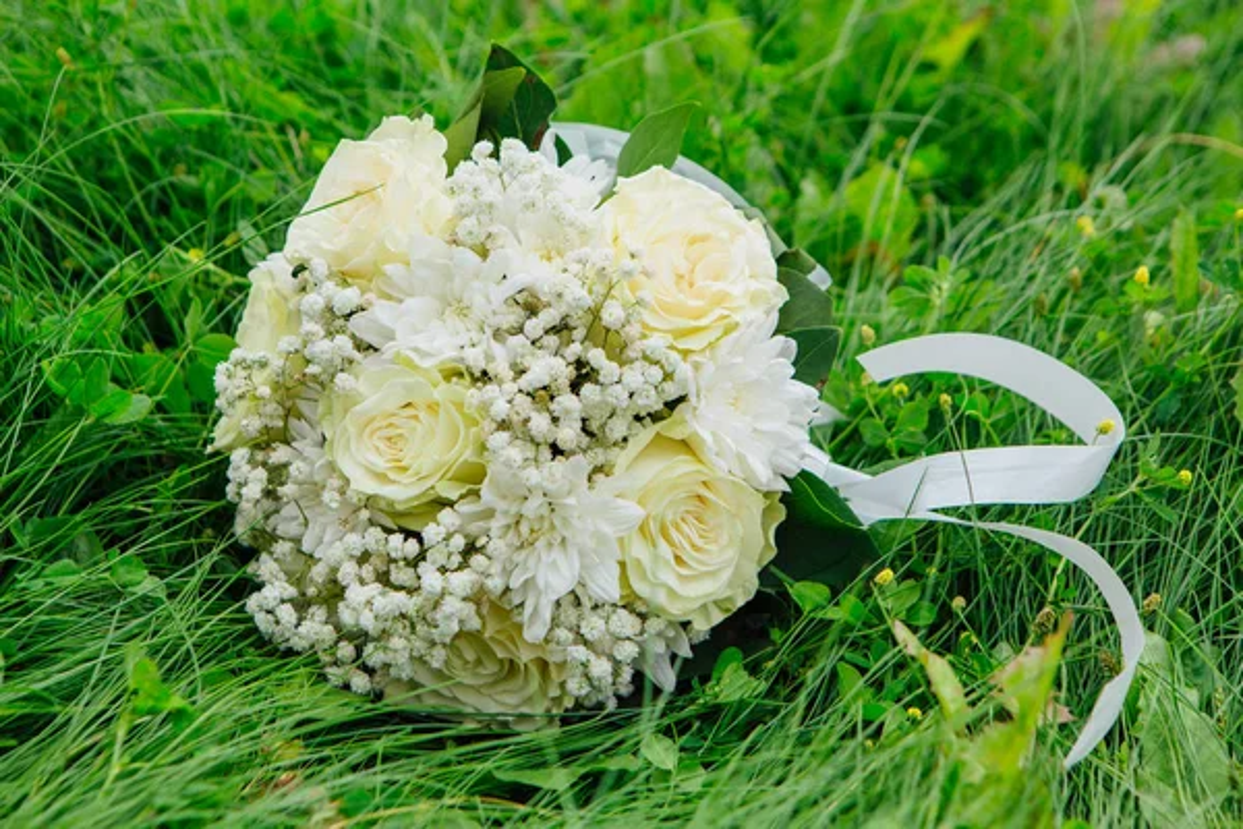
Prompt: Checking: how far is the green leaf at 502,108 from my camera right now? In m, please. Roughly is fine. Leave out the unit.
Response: 0.83

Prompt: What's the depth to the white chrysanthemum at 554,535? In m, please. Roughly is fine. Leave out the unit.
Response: 0.73

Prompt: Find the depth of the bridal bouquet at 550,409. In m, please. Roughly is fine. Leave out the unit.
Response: 0.74

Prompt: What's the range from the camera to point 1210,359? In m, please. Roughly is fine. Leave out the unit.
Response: 0.93

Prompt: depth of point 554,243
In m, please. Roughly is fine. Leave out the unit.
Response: 0.76

